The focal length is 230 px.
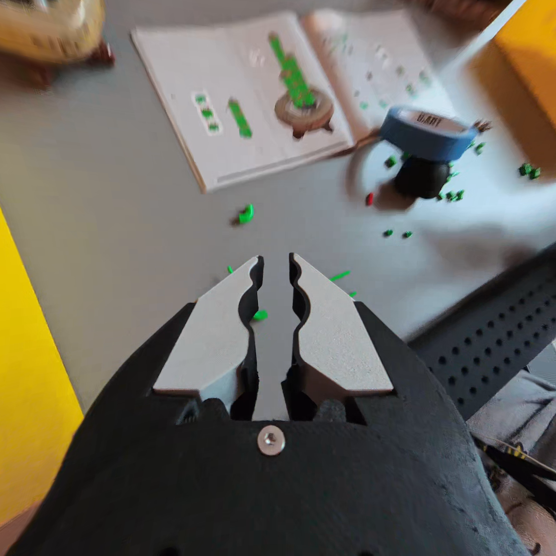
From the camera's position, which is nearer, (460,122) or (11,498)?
(11,498)

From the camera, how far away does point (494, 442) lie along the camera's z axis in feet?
0.847

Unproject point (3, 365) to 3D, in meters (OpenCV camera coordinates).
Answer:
(-0.192, 0.061, 0.163)

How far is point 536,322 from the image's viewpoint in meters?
0.294

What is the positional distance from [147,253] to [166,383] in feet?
0.563

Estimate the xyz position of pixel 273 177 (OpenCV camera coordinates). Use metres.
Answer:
(-0.005, -0.109, 0.251)

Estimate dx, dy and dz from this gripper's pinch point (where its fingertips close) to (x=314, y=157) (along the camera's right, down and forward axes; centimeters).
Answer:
(4.2, -12.3, 11.3)

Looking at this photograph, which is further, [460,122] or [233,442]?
[460,122]

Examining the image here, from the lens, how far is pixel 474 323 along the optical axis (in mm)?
267

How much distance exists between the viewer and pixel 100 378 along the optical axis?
18.4 centimetres

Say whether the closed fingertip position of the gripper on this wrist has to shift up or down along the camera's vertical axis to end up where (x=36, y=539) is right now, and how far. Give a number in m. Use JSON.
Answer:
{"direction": "down", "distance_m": 0.060}

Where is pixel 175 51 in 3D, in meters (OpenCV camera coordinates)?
(-0.106, -0.235, 0.242)

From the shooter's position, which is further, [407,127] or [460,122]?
[460,122]

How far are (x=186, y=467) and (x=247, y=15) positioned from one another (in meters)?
0.414

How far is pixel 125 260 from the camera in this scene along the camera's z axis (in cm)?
20.1

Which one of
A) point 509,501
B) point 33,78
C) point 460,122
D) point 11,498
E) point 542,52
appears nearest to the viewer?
point 11,498

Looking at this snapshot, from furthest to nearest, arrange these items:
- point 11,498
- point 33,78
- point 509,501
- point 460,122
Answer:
point 460,122
point 509,501
point 33,78
point 11,498

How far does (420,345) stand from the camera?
0.827 ft

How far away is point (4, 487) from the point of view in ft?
0.511

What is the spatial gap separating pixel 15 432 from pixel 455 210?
1.610 feet

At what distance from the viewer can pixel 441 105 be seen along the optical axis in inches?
13.39

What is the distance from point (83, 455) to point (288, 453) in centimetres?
4.5

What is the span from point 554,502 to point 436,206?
1.003 ft

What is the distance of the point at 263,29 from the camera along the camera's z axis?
0.268 meters

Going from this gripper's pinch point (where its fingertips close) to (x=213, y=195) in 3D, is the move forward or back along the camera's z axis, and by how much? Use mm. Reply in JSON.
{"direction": "forward", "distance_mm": 78}

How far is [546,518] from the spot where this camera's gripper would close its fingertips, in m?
0.320
